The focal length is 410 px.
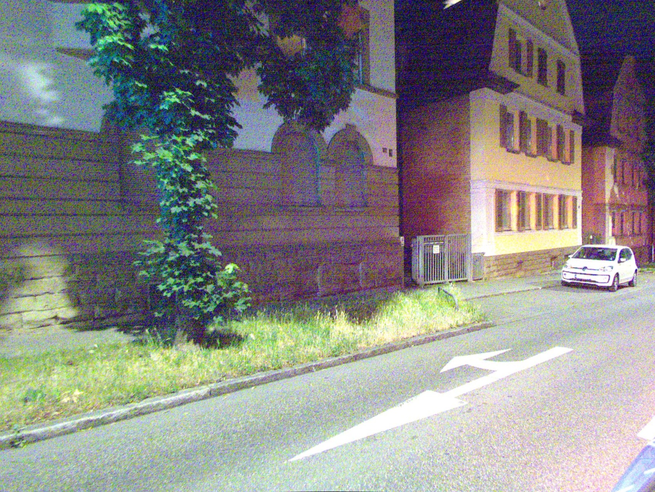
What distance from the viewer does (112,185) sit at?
6.85 m

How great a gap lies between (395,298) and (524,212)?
34.9 feet

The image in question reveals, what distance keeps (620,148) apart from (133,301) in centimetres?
2750

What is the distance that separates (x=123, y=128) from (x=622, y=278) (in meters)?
15.0

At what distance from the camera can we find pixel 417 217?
1695 cm

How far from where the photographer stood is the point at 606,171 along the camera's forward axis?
74.9 ft

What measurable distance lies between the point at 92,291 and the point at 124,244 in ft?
2.86

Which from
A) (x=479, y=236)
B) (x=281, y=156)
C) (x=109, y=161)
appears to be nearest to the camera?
(x=109, y=161)

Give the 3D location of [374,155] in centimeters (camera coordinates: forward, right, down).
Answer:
(1085, 127, -233)

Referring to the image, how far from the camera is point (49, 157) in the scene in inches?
248

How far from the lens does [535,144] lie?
16995mm

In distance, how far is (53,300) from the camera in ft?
20.8

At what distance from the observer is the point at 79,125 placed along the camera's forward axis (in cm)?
658

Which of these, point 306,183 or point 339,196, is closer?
point 306,183

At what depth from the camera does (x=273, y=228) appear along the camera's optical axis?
8.85 m

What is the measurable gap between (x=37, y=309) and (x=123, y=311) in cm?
120

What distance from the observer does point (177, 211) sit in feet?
15.2

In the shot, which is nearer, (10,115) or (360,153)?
(10,115)

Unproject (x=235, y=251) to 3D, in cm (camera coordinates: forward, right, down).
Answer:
(818, -184, 11)

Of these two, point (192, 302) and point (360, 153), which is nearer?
point (192, 302)

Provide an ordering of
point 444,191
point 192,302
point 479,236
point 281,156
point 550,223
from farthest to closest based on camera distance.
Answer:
point 550,223 > point 444,191 > point 479,236 > point 281,156 > point 192,302

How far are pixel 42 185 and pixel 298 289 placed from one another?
5.17m

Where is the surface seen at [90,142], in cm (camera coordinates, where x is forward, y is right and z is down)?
(662, -383, -160)
